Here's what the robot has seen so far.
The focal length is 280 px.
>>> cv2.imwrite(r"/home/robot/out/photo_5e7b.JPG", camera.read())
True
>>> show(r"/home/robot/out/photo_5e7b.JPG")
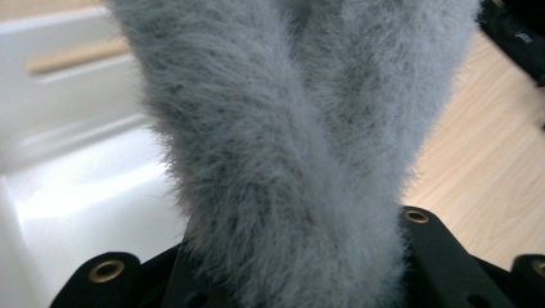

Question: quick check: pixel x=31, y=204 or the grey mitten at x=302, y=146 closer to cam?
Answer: The grey mitten at x=302, y=146 sits closer.

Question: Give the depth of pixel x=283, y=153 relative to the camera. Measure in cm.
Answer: About 5.9 centimeters from the camera.

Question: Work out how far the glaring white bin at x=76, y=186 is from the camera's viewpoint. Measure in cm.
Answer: Close to 21.2 centimeters.

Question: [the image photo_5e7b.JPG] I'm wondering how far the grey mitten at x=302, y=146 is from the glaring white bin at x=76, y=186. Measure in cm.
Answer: Roughly 22.0 centimeters.

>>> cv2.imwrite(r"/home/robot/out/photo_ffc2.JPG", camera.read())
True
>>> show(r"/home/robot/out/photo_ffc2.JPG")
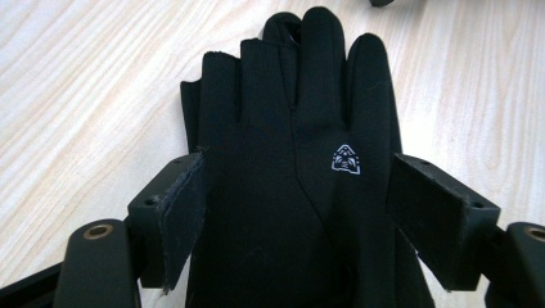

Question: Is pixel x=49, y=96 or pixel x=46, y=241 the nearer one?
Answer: That's pixel x=46, y=241.

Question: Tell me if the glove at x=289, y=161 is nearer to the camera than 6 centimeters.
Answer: No.

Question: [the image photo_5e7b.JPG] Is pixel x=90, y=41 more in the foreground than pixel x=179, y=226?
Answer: Yes.

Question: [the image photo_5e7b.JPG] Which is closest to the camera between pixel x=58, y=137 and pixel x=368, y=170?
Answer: The closer one is pixel x=368, y=170.

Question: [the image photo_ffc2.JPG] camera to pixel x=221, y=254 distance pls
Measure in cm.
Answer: About 11.8 centimeters from the camera.

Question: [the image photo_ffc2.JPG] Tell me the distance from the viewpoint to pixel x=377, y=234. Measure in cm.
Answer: Approximately 12.5 centimeters.

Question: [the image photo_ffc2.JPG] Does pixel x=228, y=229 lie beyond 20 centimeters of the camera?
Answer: No.

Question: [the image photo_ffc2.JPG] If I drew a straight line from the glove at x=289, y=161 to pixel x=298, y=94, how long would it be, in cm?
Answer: Just about 4.4 centimeters.

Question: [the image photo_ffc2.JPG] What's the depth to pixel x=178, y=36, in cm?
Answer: Roughly 18.0 centimeters.

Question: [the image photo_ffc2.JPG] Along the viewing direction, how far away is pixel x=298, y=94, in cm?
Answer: It's about 16.4 centimeters away.

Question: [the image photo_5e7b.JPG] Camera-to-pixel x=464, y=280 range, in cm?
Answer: Estimated at 5.8 centimeters.

